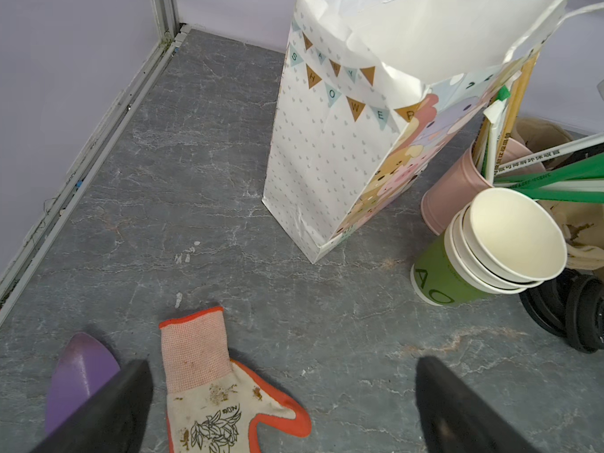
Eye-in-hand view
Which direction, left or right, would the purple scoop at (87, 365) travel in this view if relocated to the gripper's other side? right
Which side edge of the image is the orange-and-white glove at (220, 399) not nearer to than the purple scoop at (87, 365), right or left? left
